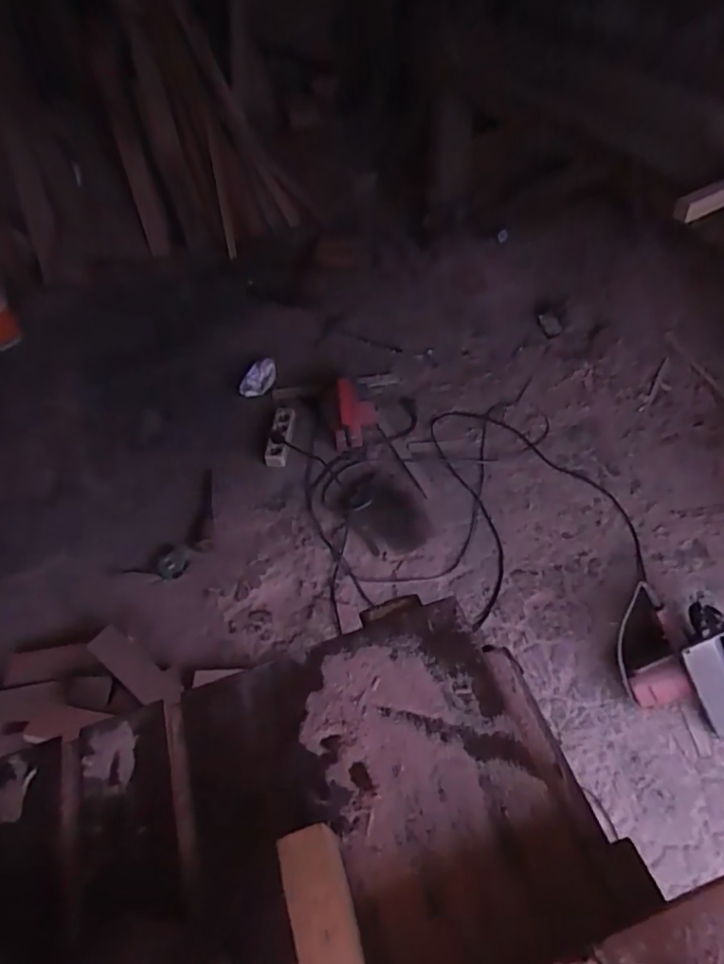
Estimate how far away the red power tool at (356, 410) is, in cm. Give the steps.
Edge pixels: (346, 377), (345, 450)
Real size parallel to the image plane ≈ 20.4 cm
Size in pixels = √((346 − 345)² + (450 − 377)²) = 73 px
Focal length ≈ 580 px
Depth = focal length × real size / size in pixels = 580 × 20.4 / 73 = 162.1 cm
